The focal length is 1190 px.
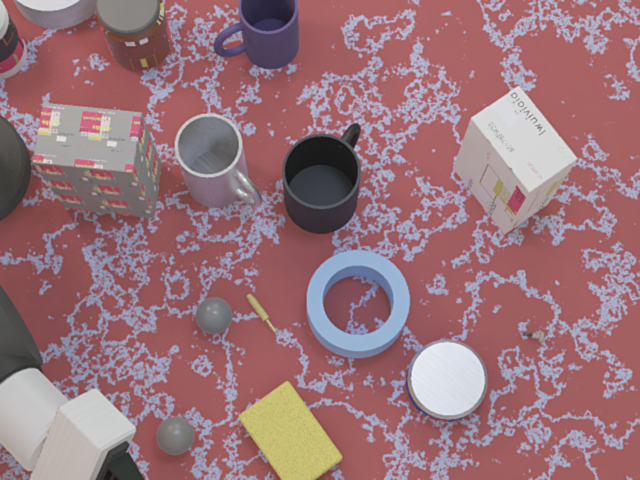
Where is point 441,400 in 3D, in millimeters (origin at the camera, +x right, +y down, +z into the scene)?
(128, 169, 1248)

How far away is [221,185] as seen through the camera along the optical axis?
1.262m

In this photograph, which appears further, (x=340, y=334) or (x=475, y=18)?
(x=475, y=18)

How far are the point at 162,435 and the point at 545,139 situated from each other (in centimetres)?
49.7

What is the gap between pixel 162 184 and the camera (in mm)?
1344

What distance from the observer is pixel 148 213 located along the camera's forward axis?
1.316 metres

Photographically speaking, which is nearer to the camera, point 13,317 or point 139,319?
point 13,317

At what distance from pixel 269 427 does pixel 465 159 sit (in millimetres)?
357

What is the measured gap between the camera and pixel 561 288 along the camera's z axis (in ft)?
4.314

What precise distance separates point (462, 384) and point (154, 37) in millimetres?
506

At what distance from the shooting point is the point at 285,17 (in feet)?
4.516

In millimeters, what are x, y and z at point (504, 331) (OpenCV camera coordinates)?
(202, 100, 1302)

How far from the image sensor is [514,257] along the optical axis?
1.324m

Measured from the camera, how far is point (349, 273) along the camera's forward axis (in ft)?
4.280

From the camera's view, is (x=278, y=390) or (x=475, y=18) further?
(x=475, y=18)

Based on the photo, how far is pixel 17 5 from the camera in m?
1.376

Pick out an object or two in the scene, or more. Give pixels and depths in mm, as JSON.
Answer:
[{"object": "ball", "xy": [175, 435], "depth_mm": 1233}]

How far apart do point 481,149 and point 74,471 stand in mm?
515
